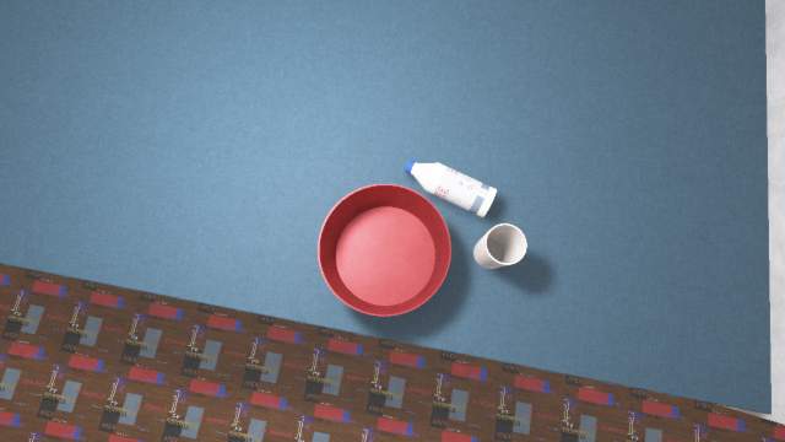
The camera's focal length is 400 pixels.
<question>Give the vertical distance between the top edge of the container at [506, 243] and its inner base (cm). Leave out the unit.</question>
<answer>12</answer>
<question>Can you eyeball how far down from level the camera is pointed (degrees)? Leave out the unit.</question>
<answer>78</answer>
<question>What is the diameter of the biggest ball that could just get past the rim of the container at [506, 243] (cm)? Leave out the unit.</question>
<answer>7</answer>
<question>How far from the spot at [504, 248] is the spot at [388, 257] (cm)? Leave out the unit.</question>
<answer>24</answer>
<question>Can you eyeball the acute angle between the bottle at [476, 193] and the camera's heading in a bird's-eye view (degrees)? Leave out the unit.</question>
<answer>64</answer>
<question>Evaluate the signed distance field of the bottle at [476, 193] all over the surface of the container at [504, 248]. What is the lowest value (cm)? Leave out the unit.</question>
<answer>4</answer>
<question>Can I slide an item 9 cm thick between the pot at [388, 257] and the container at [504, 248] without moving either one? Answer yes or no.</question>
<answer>no</answer>
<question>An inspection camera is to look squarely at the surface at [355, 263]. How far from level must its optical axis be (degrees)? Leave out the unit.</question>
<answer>90</answer>
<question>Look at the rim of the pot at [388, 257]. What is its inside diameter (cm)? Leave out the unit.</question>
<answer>24</answer>
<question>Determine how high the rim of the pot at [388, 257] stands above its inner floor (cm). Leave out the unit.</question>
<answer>10</answer>
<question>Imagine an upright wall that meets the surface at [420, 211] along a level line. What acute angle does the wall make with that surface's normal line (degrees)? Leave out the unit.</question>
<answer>79</answer>
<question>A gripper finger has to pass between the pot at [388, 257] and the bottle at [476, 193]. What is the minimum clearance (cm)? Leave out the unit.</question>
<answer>4</answer>
